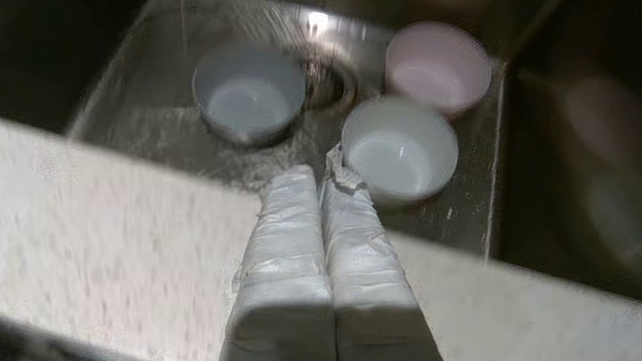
point column 466, row 50 vs point column 95, row 241 depth delta: 38.4 cm.
proximity winner point column 493, row 242 vs point column 503, row 107: Point column 493, row 242.
range to point column 518, row 49: 62.0 cm.
shallower of point column 588, row 273 and point column 533, row 356: Point column 533, row 356.
